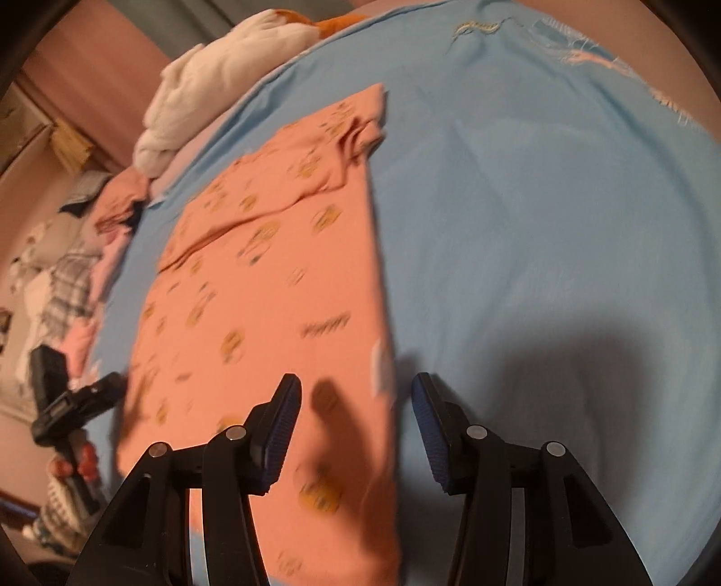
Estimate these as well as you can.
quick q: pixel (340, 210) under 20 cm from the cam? Yes.
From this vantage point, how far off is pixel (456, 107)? 18.1 cm.
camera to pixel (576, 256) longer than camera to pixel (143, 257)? No.
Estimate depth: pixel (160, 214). 52.5 cm.
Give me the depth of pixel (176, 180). 50.4 cm.
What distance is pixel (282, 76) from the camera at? 35.5 cm.
